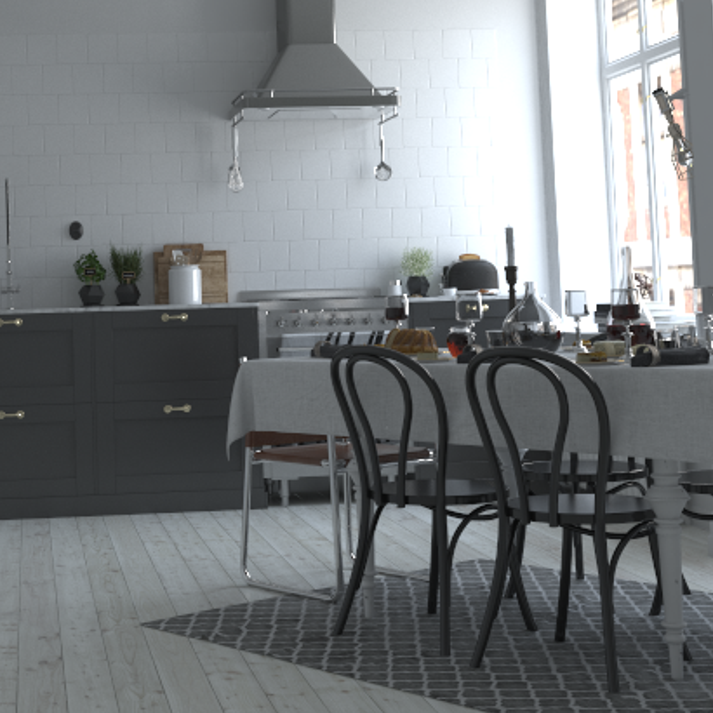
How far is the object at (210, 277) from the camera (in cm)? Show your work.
Opposite edges: (153, 274), (228, 274)
Physical size ~ 40.9 cm
Size in pixels = 228 - 153 = 75 px
Focal length ~ 1540 px
Depth = focal length * physical size / size in pixels = 1540 * 40.9 / 75 = 839.8 cm
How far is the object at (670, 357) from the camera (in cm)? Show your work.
Opposite edges: (631, 357), (710, 353)
Physical size ~ 21.6 cm
Size in pixels = sqrt((710 - 631)**2 + (357 - 353)**2) = 79 px
Depth = focal length * physical size / size in pixels = 1540 * 21.6 / 79 = 421.1 cm
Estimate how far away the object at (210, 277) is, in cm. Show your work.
Opposite edges: (153, 277), (228, 278)
Physical size ~ 40.6 cm
Size in pixels = sqrt((228 - 153)**2 + (278 - 277)**2) = 75 px
Depth = focal length * physical size / size in pixels = 1540 * 40.6 / 75 = 833.7 cm
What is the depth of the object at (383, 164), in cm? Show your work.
Opposite edges: (384, 127), (380, 181)
Physical size ~ 29.8 cm
Size in pixels = sqrt((384 - 380)**2 + (181 - 127)**2) = 54 px
Depth = focal length * physical size / size in pixels = 1540 * 29.8 / 54 = 849.9 cm
